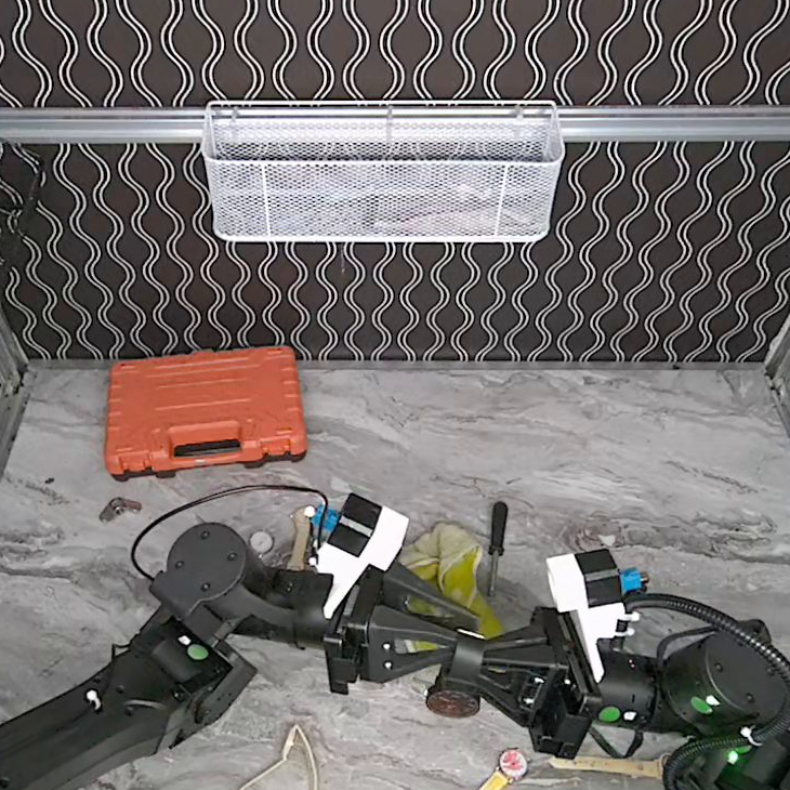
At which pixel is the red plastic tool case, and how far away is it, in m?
(241, 408), 1.127 m
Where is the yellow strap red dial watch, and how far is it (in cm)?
(512, 764), 85.7 cm
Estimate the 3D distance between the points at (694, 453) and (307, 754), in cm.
67.9
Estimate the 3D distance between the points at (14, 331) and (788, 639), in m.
1.138
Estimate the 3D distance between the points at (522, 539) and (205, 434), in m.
0.446
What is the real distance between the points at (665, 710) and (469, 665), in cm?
15.5
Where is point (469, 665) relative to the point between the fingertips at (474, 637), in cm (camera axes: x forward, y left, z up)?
-2.0, 0.7, -1.5
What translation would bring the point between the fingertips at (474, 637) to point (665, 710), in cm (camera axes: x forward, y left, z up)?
0.3, -14.2, -5.4
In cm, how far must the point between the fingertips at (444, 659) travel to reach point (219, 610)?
17.2
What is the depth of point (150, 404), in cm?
112.9
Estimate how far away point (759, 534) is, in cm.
104.8
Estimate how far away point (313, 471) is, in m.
1.111
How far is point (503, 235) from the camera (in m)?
0.931
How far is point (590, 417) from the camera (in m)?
1.177
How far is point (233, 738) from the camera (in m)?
0.883
